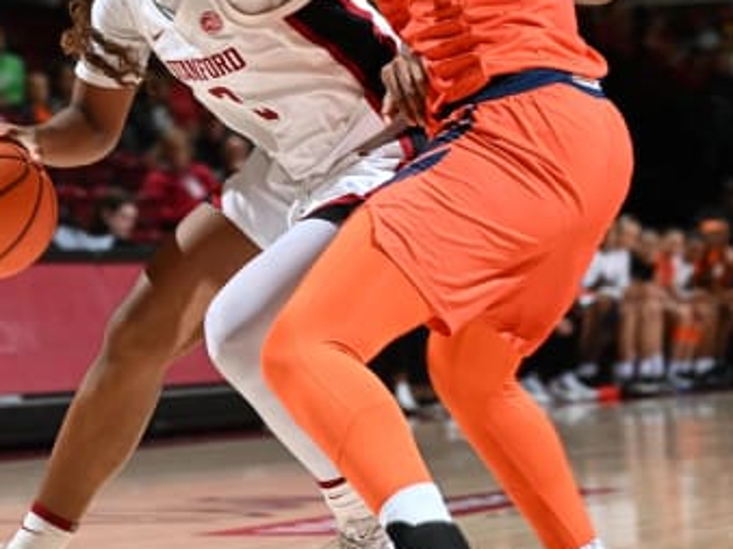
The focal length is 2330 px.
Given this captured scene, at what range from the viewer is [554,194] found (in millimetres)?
3961

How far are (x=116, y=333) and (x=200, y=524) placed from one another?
303cm

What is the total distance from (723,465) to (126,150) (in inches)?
306

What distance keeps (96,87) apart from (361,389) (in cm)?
150

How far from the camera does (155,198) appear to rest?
14.4 meters

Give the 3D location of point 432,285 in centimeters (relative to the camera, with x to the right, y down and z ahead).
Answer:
(11, 2, 382)

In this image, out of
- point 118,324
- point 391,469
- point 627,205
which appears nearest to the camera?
point 391,469

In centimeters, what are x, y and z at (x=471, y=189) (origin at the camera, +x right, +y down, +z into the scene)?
(17, -14, 389)

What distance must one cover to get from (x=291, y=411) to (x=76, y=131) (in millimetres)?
1410

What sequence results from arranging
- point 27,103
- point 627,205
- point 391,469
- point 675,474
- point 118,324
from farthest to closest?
point 627,205
point 27,103
point 675,474
point 118,324
point 391,469

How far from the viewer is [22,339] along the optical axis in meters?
11.4

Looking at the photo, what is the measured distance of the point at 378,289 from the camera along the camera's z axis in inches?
150

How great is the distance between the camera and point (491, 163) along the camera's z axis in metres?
3.93

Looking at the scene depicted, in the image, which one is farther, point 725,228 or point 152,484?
point 725,228

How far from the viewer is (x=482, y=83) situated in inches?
158

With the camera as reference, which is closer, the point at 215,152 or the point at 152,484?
the point at 152,484

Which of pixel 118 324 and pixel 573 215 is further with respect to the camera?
pixel 118 324

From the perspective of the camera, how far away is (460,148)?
396cm

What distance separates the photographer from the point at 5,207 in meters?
5.00

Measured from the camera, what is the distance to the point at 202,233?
4949 millimetres

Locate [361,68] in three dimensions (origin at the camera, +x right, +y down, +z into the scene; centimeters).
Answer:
(-1, -42, 478)

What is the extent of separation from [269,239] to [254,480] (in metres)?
4.85

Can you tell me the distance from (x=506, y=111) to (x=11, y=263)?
59.3 inches
